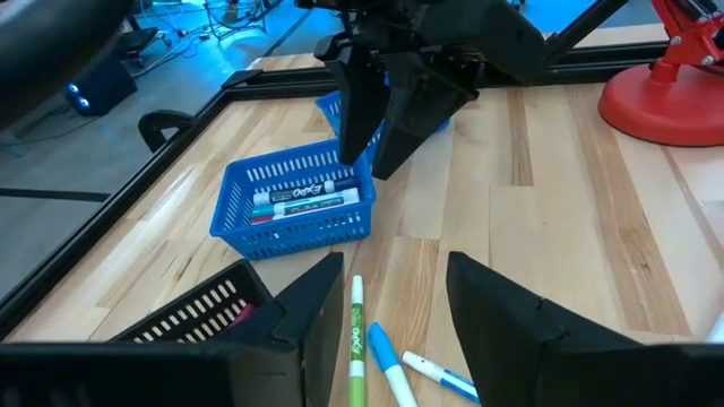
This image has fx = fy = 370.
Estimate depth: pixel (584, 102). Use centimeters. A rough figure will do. 47cm
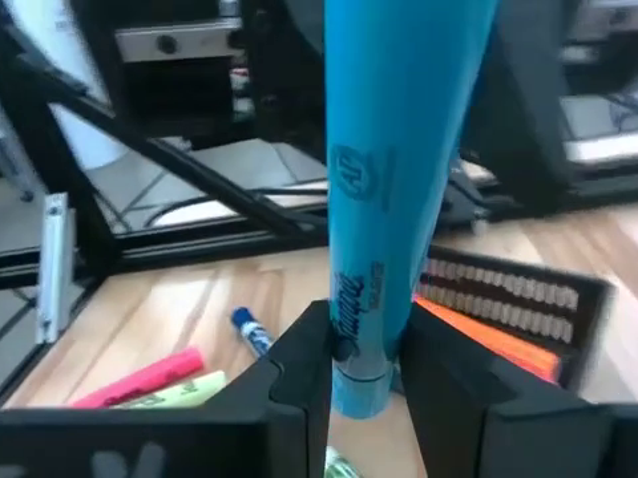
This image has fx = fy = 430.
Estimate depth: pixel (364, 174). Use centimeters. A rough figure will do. 6cm
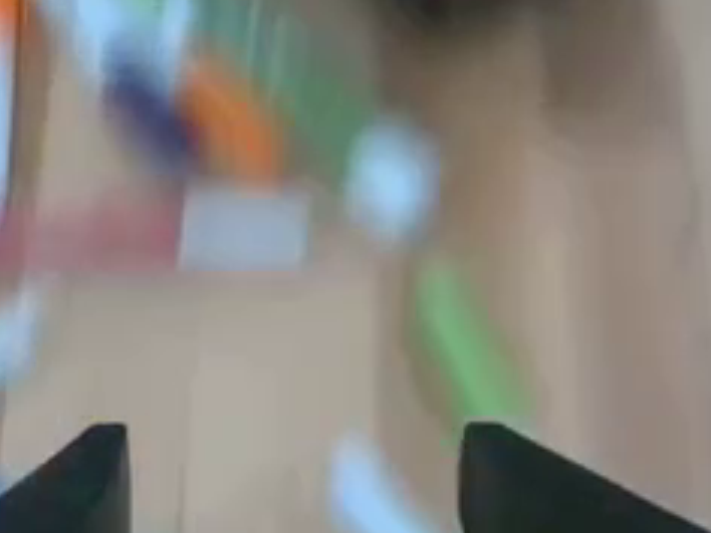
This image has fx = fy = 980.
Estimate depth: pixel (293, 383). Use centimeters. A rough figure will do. 23cm
